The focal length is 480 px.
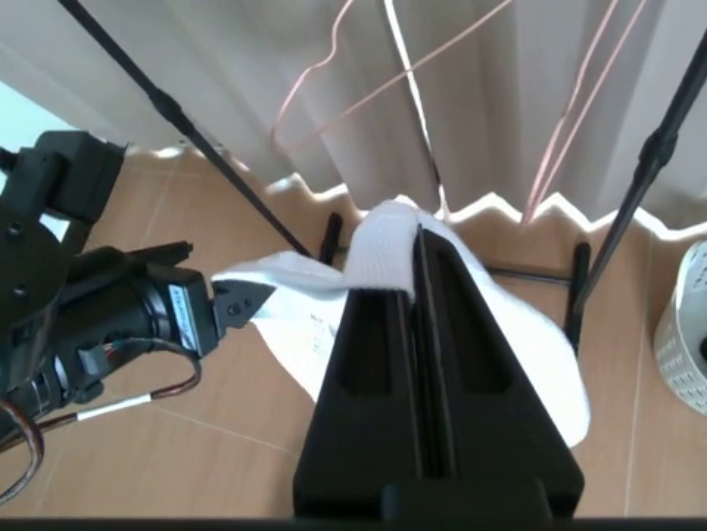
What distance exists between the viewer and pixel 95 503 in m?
1.466

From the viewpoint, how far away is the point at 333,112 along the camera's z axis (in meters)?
1.100

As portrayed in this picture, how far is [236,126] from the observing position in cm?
133.7

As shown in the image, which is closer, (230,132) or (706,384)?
(706,384)

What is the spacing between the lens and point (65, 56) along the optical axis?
4.358 feet

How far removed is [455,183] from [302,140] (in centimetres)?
43.1

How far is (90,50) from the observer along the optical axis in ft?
4.145

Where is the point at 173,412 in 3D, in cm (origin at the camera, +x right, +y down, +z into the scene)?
(-56.2, 45.9, 150.5)

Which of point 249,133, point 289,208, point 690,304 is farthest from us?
point 289,208

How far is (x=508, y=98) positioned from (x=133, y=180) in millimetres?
1552

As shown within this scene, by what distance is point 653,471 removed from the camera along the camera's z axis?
1.095 metres

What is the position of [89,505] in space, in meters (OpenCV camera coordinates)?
(-0.806, 0.732, 1.471)

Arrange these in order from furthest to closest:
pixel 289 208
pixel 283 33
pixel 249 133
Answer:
pixel 289 208, pixel 249 133, pixel 283 33

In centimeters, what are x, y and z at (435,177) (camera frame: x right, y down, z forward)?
(21.9, -23.2, 126.8)

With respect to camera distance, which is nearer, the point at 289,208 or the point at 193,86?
the point at 193,86

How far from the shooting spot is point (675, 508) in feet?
3.474

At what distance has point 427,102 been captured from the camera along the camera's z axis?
0.971 meters

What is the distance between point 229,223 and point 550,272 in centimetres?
108.3

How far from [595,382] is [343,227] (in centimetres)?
86.1

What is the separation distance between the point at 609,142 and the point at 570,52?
239 mm

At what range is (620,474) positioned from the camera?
1.114 m

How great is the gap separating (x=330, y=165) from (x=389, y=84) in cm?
49.7

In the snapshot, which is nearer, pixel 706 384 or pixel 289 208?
pixel 706 384
